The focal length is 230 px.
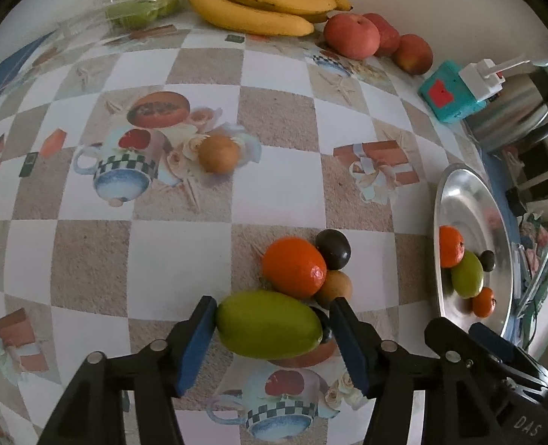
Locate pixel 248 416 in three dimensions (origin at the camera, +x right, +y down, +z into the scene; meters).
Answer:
(-0.016, 0.122, 0.108)

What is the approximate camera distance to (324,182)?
0.167m

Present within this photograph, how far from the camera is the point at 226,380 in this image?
0.373 feet

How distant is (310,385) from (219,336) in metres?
0.075

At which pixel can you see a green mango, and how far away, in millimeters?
(267, 324), 98 millimeters

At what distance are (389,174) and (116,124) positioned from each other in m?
0.234

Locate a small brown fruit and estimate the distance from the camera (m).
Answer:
(337,284), 0.127 m

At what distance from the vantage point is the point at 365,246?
163 millimetres

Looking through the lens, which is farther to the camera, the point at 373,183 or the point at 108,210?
the point at 373,183

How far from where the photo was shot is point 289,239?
0.404 ft

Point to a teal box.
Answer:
(451,94)

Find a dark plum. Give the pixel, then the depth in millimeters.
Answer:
(333, 248), 133 millimeters

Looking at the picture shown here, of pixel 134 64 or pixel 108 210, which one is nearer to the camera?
pixel 108 210

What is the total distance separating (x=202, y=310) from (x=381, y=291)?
131 millimetres

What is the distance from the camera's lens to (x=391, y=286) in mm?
161

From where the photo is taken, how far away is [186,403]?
102 millimetres

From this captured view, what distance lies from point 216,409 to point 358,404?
0.350ft

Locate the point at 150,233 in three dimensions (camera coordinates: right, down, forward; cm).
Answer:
(-7.6, 0.6, 12.7)

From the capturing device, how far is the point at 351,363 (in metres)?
0.076

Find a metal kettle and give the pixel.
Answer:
(511,113)

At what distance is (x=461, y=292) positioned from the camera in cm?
16.2

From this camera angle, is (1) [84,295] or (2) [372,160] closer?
(1) [84,295]
